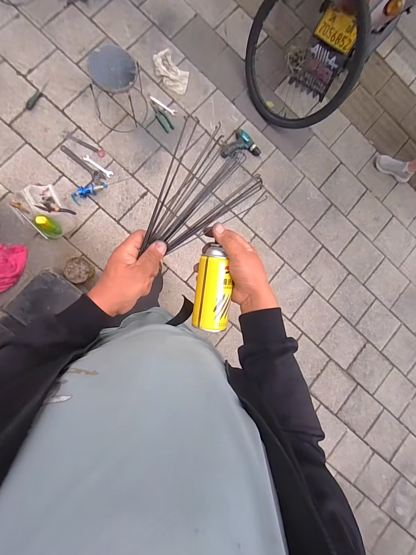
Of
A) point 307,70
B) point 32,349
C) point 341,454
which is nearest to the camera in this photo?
point 32,349

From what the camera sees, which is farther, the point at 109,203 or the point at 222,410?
the point at 109,203

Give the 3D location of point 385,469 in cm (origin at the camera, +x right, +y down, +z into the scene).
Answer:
(109.8, 118.6, 163.8)

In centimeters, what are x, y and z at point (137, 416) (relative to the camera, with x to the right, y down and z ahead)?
(-5.9, 11.5, 21.8)

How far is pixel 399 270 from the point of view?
1667mm

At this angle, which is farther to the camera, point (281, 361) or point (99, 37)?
point (99, 37)

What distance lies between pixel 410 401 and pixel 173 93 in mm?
2360

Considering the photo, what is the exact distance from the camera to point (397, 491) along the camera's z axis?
1.66 metres

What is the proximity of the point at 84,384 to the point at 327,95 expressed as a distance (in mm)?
1824

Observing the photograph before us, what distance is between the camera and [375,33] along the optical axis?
136.8 centimetres

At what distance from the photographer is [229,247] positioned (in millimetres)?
427

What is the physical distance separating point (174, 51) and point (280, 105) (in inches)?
26.17

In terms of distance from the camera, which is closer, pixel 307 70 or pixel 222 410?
pixel 222 410

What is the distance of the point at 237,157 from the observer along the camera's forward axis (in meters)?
1.54

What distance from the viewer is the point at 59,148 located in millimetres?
1391

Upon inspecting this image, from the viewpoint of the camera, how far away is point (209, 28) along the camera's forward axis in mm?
1508

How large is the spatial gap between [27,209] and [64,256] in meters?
0.32

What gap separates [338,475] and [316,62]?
2.30 metres

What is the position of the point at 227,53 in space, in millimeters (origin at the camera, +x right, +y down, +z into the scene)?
(111, -1291, 1527)

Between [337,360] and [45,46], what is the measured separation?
7.841ft

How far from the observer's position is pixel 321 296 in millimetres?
1630

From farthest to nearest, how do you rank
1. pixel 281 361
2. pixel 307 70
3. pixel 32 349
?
pixel 307 70, pixel 281 361, pixel 32 349

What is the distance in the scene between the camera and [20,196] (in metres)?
1.10
